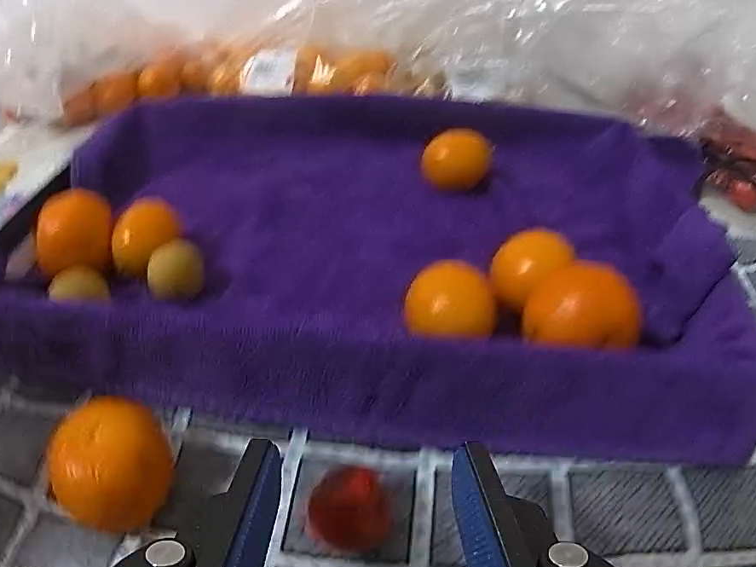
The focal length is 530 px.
Question: Given a 1 centimeter finger opening, is the small red fruit located at <348, 507> narrow enough? (Y/N)
Answer: N.

Question: Using the purple towel-lined tray located at <324, 355> as the anchor, which vertical direction in the image is the small red fruit located at <348, 507>? Answer up or down.
Answer: Down.

